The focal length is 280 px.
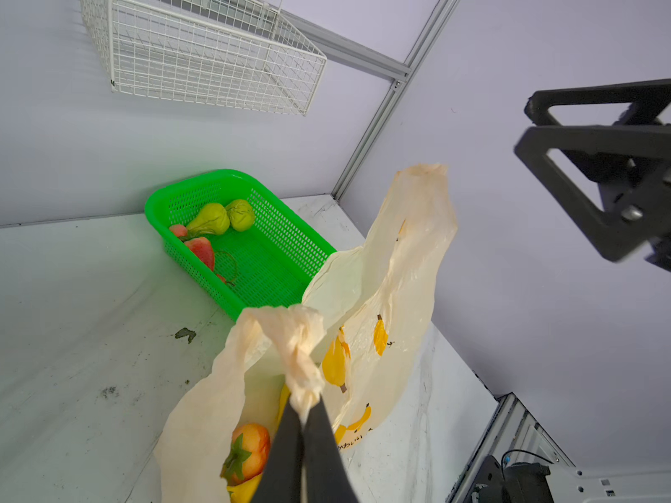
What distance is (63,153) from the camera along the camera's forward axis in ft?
1.33

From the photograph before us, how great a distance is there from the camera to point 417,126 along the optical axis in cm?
79.4

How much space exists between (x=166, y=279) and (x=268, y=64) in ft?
1.33

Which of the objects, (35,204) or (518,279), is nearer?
(35,204)

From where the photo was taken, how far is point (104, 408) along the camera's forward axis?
13.51 inches

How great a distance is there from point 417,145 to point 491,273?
0.36 meters

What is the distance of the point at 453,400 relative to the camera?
26.09 inches

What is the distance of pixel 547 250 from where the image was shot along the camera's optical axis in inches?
26.38

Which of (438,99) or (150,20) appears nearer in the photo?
(150,20)

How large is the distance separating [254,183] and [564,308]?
72.6cm

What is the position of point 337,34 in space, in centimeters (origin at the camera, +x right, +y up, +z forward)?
(0.2, 40.4, 56.2)

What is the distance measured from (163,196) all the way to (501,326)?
81.5cm

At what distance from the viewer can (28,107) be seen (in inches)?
13.51

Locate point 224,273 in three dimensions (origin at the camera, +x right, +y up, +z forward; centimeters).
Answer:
(-22.5, -4.1, 55.2)

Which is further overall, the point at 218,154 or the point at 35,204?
the point at 218,154

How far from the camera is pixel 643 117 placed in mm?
211

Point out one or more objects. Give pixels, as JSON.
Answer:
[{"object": "bunched handle", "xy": [299, 348]}, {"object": "red-orange fruit", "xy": [249, 451]}, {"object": "free handle", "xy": [421, 208]}]

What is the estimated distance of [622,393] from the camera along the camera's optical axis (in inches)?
25.09
